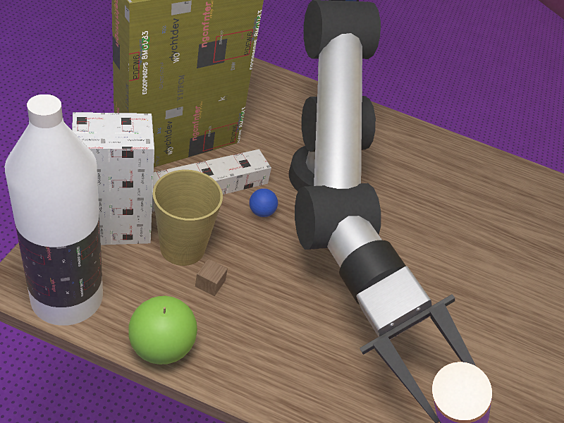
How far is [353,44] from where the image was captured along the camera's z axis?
34.93 inches

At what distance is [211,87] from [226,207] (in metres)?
0.179

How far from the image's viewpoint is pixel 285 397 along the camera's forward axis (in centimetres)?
78.4

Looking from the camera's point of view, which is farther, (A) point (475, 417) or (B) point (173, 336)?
(B) point (173, 336)

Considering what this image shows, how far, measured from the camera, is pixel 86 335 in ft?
2.601

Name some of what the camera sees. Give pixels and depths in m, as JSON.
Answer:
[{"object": "box", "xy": [121, 172], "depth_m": 0.790}, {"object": "cube", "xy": [211, 277], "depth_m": 0.846}]

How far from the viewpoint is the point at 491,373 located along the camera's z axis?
2.818 feet

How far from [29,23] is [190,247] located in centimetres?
191.0

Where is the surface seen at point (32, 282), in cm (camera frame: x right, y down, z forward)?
(-28.6, 8.1, 74.3)

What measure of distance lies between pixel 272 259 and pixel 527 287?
0.388 m

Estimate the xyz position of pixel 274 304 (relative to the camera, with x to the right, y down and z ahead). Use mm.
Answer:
(-10, 125, 872)

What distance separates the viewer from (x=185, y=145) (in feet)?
3.295

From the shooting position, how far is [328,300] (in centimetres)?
89.1

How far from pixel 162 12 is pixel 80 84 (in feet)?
5.045

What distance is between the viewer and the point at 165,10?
805 millimetres

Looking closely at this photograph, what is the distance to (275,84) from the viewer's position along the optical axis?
3.931ft

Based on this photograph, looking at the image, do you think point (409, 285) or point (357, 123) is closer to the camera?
point (409, 285)
